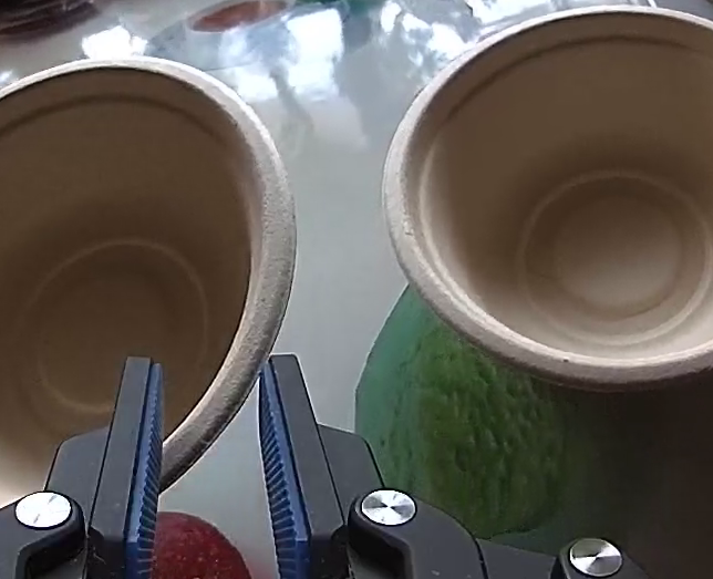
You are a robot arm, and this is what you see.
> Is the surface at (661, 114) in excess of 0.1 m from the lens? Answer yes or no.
yes
